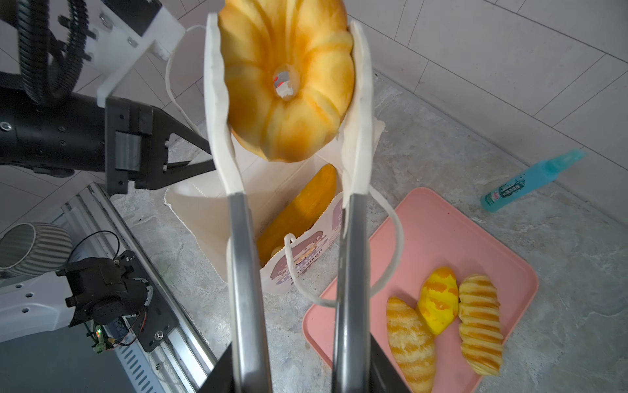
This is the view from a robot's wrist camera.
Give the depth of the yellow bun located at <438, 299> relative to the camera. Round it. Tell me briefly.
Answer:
Estimated at 38 cm.
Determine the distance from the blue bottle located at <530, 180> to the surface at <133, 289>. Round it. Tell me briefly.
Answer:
Just about 72 cm.
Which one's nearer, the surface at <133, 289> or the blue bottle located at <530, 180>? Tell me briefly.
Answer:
Going with the blue bottle located at <530, 180>.
